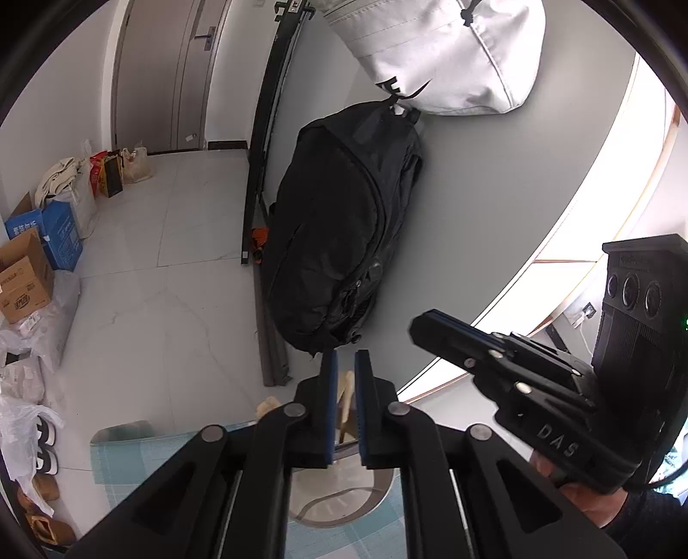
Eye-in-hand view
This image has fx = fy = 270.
The actual distance between point (140, 176) and point (403, 258) is close to 177 cm.
The camera sees the black backpack @ (344, 232) at a depth of 32 cm.
In camera coordinates, the round grey container @ (344, 508) has a depth of 19 cm.
In the depth comparison of point (140, 176) and point (239, 408), the closer one is point (239, 408).
